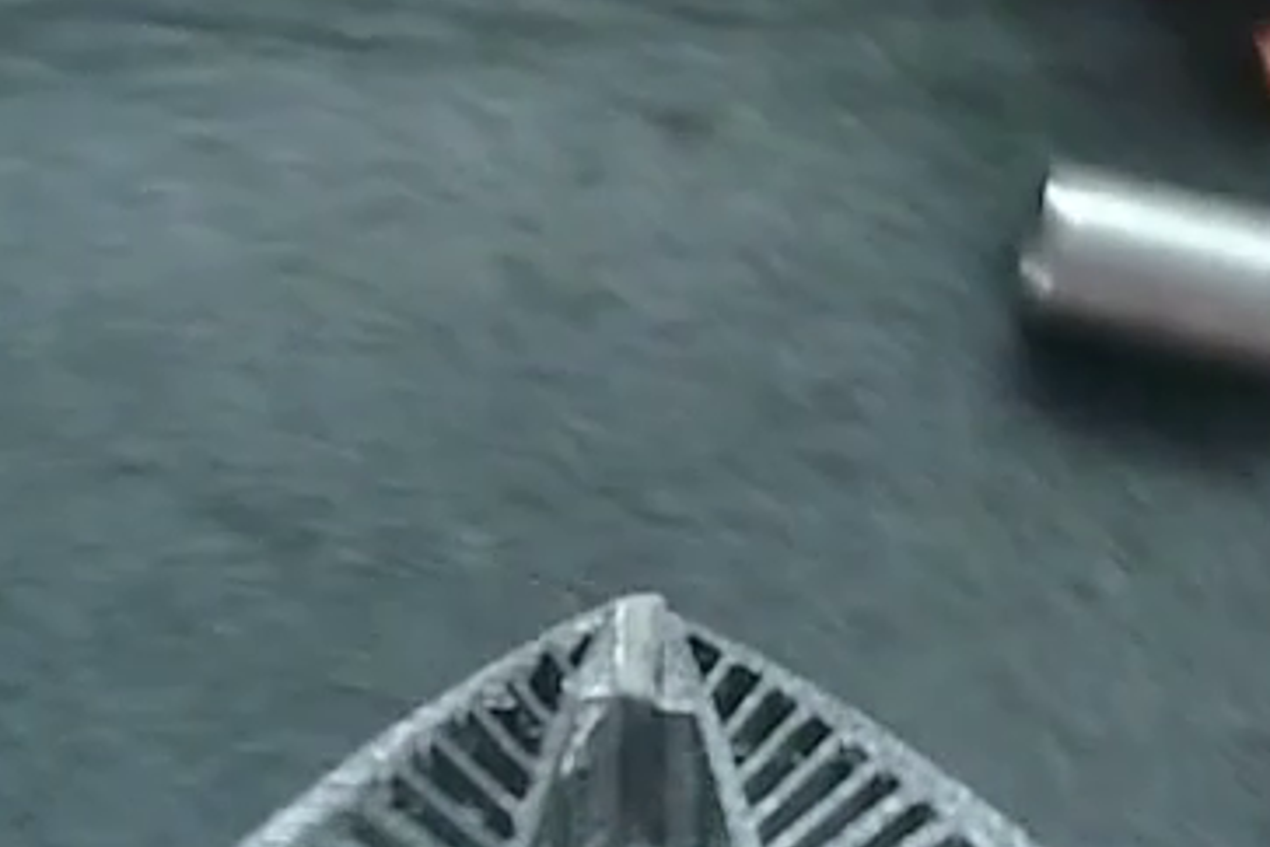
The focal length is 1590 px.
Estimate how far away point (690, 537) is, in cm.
15.1
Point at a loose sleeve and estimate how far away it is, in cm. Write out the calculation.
Pixel: (1205, 271)
Edges: (1191, 352), (1225, 198)
Apparent size = sqrt((1225 - 1191)^2 + (352 - 198)^2) = 158 px
True size ≈ 1.5 cm
Distance = focal length * true size / apparent size = 1590 * 1.5 / 158 = 15.1 cm
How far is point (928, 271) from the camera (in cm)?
16.1
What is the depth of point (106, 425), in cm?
14.8
